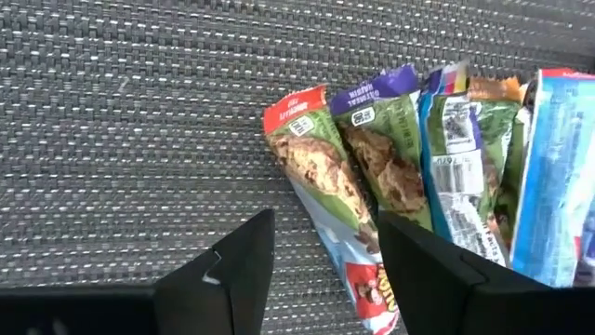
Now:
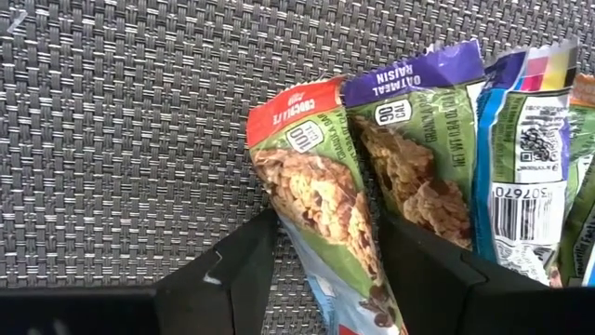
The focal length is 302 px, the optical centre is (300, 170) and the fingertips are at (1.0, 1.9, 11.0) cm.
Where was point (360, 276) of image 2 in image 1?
[350, 215]
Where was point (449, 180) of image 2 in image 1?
[405, 157]
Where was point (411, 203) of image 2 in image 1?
[382, 176]
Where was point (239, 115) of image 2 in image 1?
[256, 114]
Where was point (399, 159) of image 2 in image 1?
[370, 147]
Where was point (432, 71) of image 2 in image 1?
[385, 86]
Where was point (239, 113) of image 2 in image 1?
[255, 111]
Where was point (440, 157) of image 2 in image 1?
[397, 143]
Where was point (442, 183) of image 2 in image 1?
[401, 160]
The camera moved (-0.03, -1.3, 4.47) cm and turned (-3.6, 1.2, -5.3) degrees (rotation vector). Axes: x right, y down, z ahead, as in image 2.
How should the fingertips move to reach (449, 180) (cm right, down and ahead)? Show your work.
Match in image 1: (405, 157)
Lens distortion: small
With the camera's turn undone = (405, 157) rotated by (3.6, -1.2, 5.3) degrees = (400, 148)
Disparity in x = 400 − 449 = -49 px
Pixels from centre = 400 − 300 = 100 px
Depth = (focal length × move right − pixels from centre × move ahead) ÷ disparity = (302 × (-0.03) − 100 × 4.47) ÷ (-49) = (-9.06 − 447) ÷ (-49) = -456.06 ÷ (-49) = 9.3 cm
Right of the camera = (x − centre x) × depth ÷ focal length = (449 − 300) × 9.3 ÷ 302 = 4.6 cm
Down from the camera = (y − centre y) × depth ÷ focal length = (180 − 170) × 9.3 ÷ 302 = 0.3 cm
From the fingertips = (right, down, depth) − fingertips = (4.6, 0.3, 9.3) − (1.0, 1.9, 11.0) = (3.6, -1.6, -1.7) cm
If I closed now, would that point be between the fingertips? no
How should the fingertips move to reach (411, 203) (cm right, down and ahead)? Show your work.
Match in image 1: (382, 176)
Lens distortion: small
With the camera's turn undone = (382, 176) rotated by (3.6, -1.2, 5.3) degrees = (375, 164)
Disparity in y = 164 − 203 = -39 px
Pixels from centre = 164 − 170 = -6 px
Depth = (focal length × move down − pixels from centre × move ahead) ÷ disparity = (302 × (-1.3) − (-6) × 4.47) ÷ (-39) = (-392.6 − (-26.82)) ÷ (-39) = -365.78 ÷ (-39) = 9.4 cm
Right of the camera = (x − centre x) × depth ÷ focal length = (411 − 300) × 9.4 ÷ 302 = 3.5 cm
Down from the camera = (y − centre y) × depth ÷ focal length = (203 − 170) × 9.4 ÷ 302 = 1.0 cm
From the fingertips = (right, down, depth) − fingertips = (3.5, 1.0, 9.4) − (1.0, 1.9, 11.0) = (2.5, -0.9, -1.6) cm
If I closed now, would that point be between the fingertips? maybe
